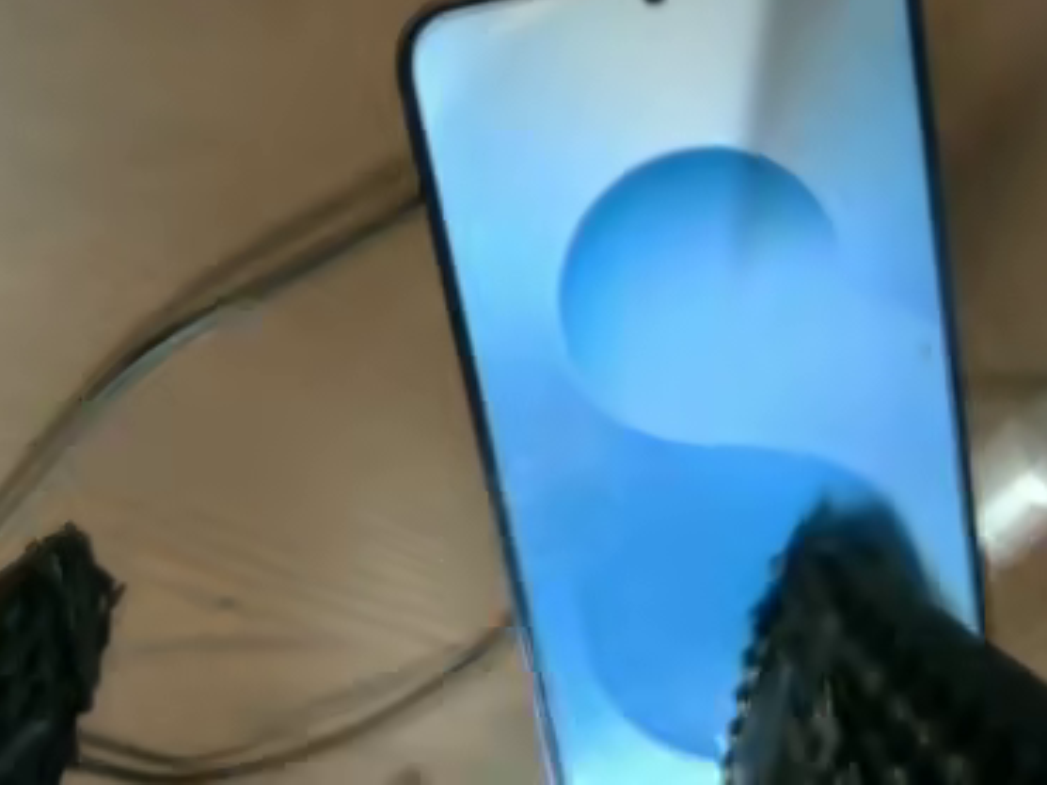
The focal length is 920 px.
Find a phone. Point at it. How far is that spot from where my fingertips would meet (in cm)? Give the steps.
Where the fingertips would meet: at (441, 602), depth ~ 9.5 cm
Phone: at (673, 117), depth ~ 8.8 cm
Forward = object depth - fingertip depth = 8.8 - 9.5 = -0.7 cm
Right of the fingertips ~ 2.2 cm
Down from the fingertips ~ -4.9 cm
Straight-line distance = sqrt(forward**2 + right**2 + down**2) = sqrt((-0.7)**2 + 2.2**2 + (-4.9)**2) = 5.4 cm
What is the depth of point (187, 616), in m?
0.277
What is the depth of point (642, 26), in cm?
8.6
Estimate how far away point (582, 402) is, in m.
0.094
